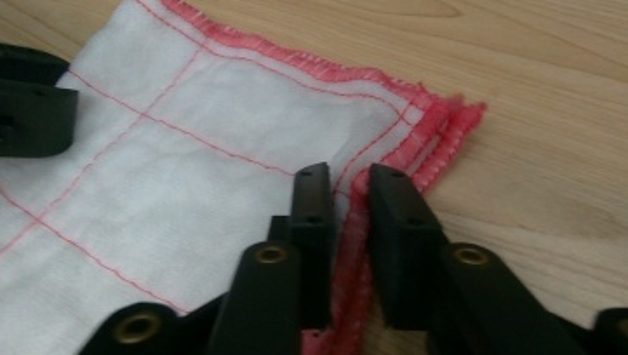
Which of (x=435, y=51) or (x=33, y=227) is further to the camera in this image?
(x=435, y=51)

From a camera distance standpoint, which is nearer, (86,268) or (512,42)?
(86,268)

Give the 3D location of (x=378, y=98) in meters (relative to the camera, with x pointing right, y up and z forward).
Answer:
(0.018, 0.022, 0.107)

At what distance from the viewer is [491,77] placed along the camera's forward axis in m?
0.131

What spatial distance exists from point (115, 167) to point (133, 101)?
0.028 m

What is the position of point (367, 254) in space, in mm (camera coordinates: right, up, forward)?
(13, -18, 89)

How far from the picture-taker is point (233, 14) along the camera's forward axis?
0.522 ft

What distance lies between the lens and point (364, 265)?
0.290 feet

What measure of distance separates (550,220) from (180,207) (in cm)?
10.3

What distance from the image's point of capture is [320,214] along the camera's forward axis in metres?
0.076

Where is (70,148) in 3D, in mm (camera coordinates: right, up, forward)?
(-74, 9, 114)

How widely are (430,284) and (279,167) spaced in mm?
49

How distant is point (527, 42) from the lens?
0.447 ft

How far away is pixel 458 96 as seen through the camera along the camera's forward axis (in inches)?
5.03

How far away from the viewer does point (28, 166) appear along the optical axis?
11.3cm

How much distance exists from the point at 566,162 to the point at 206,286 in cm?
11.0

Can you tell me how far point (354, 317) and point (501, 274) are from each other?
3.3 cm

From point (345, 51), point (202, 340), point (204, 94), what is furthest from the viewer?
point (345, 51)

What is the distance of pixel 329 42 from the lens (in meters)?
0.146

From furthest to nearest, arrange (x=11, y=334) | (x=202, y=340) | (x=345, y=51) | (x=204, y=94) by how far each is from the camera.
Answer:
(x=345, y=51) > (x=204, y=94) > (x=11, y=334) > (x=202, y=340)

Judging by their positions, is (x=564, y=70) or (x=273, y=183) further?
(x=564, y=70)

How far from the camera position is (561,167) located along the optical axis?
4.50 inches

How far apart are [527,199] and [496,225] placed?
0.042 feet
